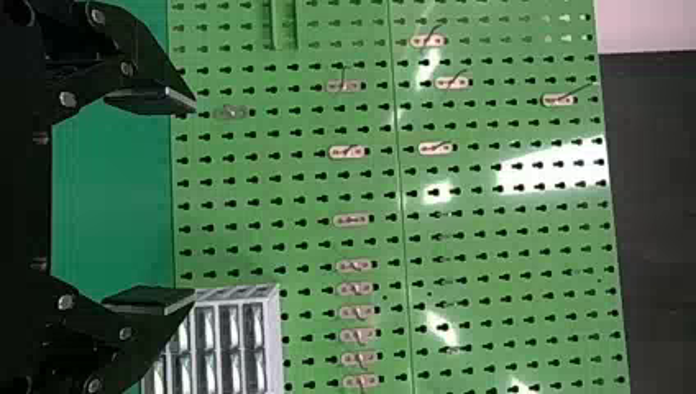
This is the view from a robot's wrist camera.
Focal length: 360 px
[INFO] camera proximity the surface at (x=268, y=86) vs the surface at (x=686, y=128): surface at (x=268, y=86)
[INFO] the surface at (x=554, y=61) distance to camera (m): 0.83
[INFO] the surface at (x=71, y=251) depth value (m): 0.46
